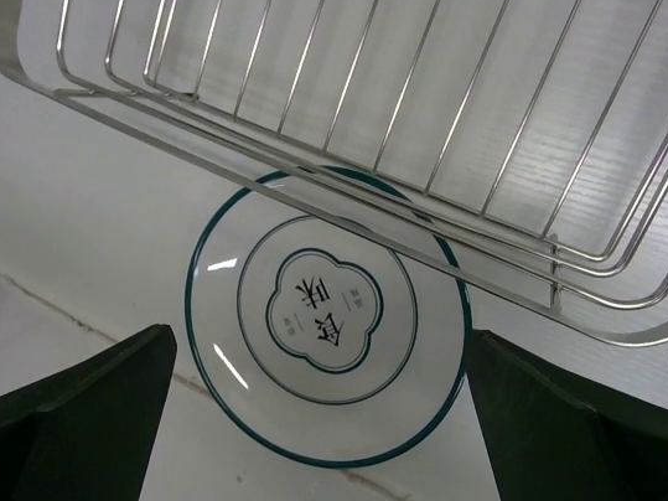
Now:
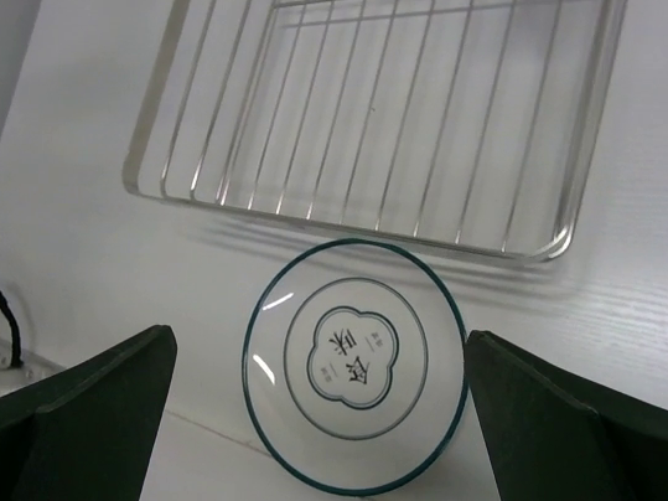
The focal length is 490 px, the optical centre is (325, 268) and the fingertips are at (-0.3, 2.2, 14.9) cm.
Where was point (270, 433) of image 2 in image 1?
[217, 379]
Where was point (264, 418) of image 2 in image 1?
[210, 361]
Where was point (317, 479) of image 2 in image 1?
[272, 440]
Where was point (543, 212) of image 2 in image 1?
[606, 185]
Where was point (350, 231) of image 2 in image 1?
[334, 161]
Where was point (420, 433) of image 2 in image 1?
[398, 410]
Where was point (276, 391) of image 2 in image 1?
[227, 333]
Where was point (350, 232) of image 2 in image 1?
[334, 162]
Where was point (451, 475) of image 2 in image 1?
[425, 452]
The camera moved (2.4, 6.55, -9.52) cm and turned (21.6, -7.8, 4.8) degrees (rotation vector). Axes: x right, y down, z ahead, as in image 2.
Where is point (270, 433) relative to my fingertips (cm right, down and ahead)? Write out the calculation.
Same point in image 1: (217, 379)
Lens distortion: small
With the camera's turn undone = (217, 379) rotated by (-21.6, 7.8, -4.8) degrees = (293, 606)
Disparity in y = 606 - 433 = 173 px
Pixels from centre = 606 - 268 = 338 px
Depth = (focal length · move down - pixels from centre · move ahead) / disparity = (490 · 6.55 - 338 · (-9.52)) / 173 = (3209.5 - (-3217.76)) / 173 = 6427.26 / 173 = 37.2 cm
Right of the camera = (x - centre x) · depth / focal length = (270 - 325) · 37.2 / 490 = -4.2 cm
Down from the camera = (y - centre y) · depth / focal length = (433 - 268) · 37.2 / 490 = 12.5 cm
From the fingertips = (right, down, depth) - fingertips = (-4.2, 12.5, 37.2) - (-0.3, 2.2, 14.9) = (-3.9, 10.3, 22.3) cm
Is that point where the fingertips would close? no
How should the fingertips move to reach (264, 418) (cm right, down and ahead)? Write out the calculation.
Same point in image 1: (210, 361)
Lens distortion: small
With the camera's turn undone = (210, 361) rotated by (-21.6, 7.8, -4.8) degrees = (284, 582)
Disparity in y = 582 - 418 = 164 px
Pixels from centre = 582 - 268 = 314 px
Depth = (focal length · move down - pixels from centre · move ahead) / disparity = (490 · 6.55 - 314 · (-9.52)) / 164 = (3209.5 - (-2989.28)) / 164 = 6198.78 / 164 = 37.8 cm
Right of the camera = (x - centre x) · depth / focal length = (264 - 325) · 37.8 / 490 = -4.7 cm
Down from the camera = (y - centre y) · depth / focal length = (418 - 268) · 37.8 / 490 = 11.6 cm
From the fingertips = (right, down, depth) - fingertips = (-4.7, 11.6, 37.8) - (-0.3, 2.2, 14.9) = (-4.4, 9.4, 22.9) cm
Is that point where the fingertips would close? no
